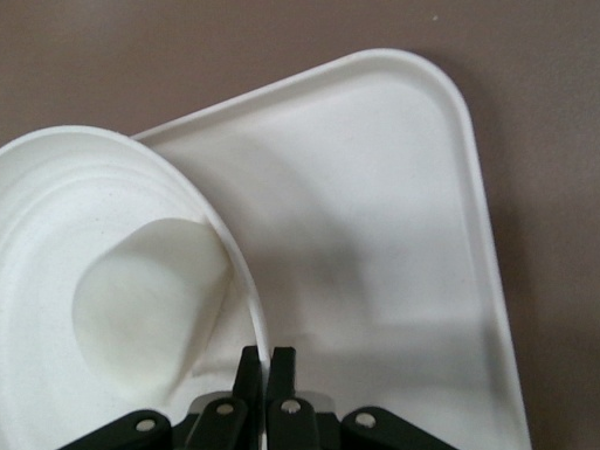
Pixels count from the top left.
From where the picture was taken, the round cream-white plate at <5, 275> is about 9.0 inches away.
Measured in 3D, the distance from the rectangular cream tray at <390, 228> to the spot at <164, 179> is 3.7 inches.
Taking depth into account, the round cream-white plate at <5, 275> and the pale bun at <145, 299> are 4.4 inches apart.
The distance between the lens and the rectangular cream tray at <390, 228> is 6.5 inches.
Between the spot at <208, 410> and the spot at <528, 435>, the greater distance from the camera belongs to the spot at <528, 435>.
